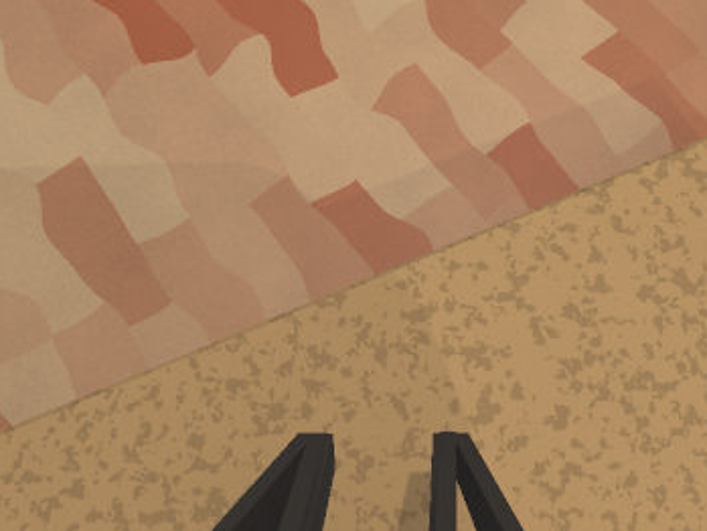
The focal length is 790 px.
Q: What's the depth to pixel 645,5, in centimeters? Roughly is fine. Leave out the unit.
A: 16
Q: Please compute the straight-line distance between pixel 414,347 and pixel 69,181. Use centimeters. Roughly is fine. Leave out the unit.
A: 8
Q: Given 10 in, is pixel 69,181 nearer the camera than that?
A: Yes
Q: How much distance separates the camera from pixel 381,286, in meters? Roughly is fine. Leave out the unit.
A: 0.13
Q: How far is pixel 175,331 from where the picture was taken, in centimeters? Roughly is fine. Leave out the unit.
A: 15
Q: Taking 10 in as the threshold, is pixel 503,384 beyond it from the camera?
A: No
